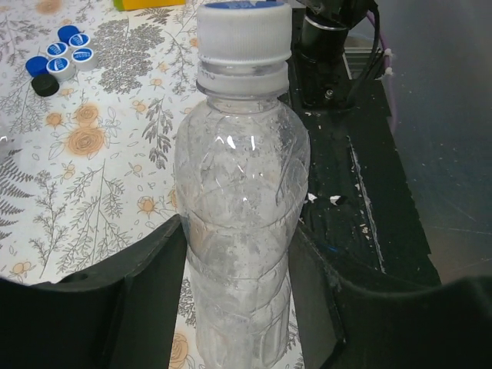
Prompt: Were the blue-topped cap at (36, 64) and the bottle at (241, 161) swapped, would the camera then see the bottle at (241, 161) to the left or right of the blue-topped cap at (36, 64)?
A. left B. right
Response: A.

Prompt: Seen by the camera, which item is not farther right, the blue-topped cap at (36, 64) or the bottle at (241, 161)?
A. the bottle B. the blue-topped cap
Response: B.

